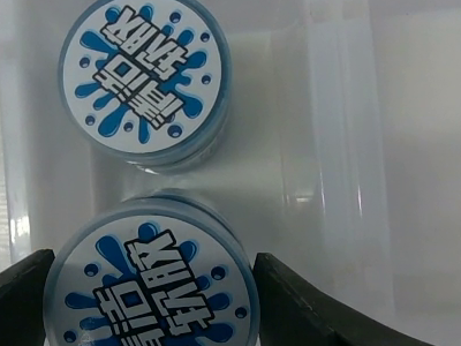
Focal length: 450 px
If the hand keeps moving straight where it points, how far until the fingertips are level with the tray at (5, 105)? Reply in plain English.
Counting only the direction the gripper points, the tray at (5, 105) is ahead of the jaw tips by 0.05 m.
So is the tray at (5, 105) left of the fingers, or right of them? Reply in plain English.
With respect to the fingers, the tray at (5, 105) is located on the left.
